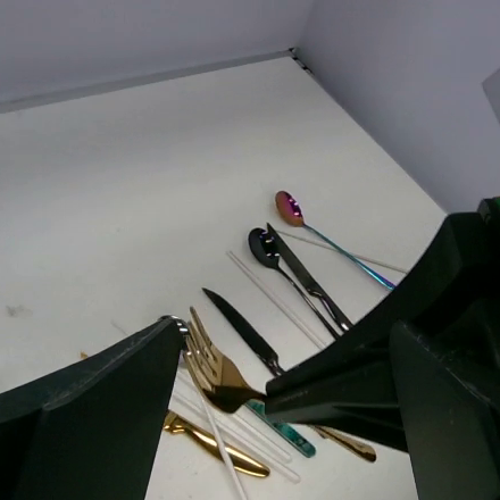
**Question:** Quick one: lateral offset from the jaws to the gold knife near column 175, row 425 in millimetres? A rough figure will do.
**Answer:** Left: 115 mm.

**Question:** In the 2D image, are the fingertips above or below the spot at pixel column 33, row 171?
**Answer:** Below.

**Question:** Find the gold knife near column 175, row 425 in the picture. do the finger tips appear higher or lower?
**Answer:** Higher.

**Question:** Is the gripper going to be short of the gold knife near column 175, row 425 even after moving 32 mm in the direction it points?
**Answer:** Yes.

